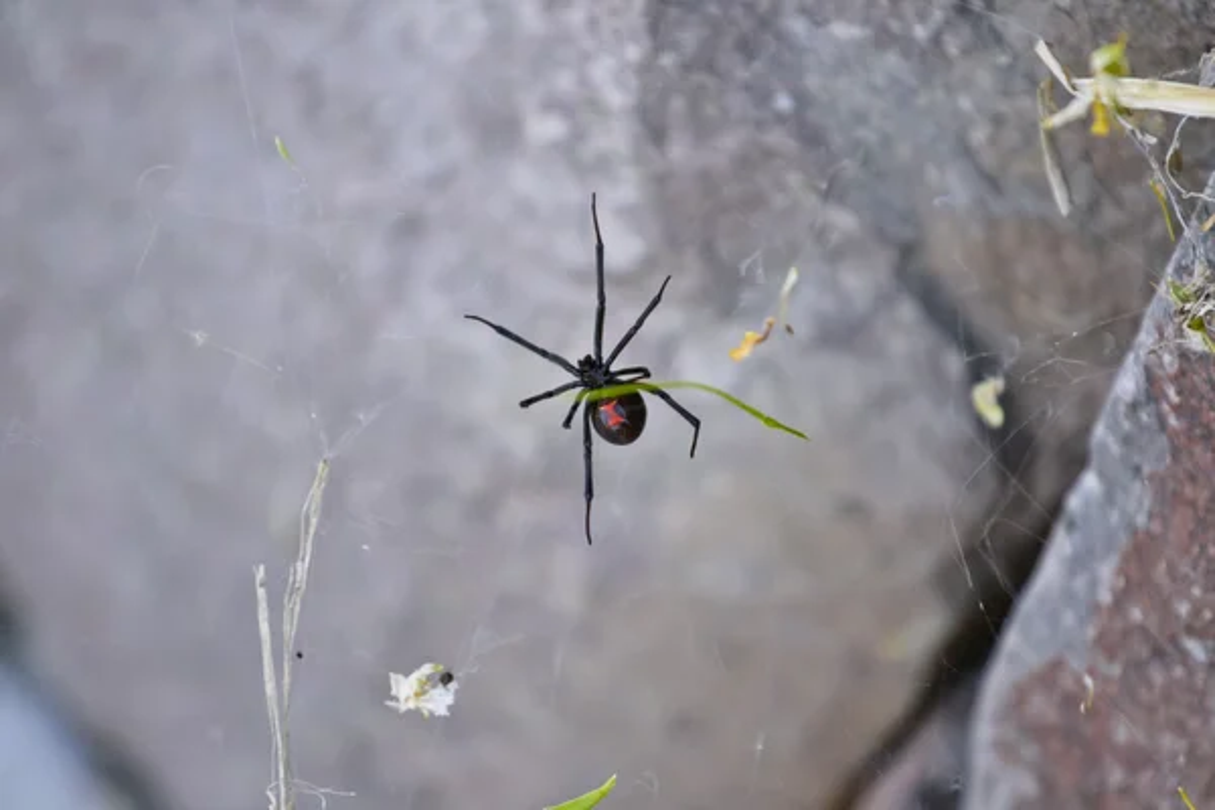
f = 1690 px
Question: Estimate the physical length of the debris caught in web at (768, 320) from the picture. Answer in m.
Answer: 0.012 m

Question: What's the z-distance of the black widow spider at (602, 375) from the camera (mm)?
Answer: 194 mm

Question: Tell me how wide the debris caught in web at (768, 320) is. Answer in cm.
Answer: 0.3 cm

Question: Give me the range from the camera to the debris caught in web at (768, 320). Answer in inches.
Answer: 7.4 in

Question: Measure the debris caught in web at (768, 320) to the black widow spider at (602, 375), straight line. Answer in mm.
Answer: 20 mm

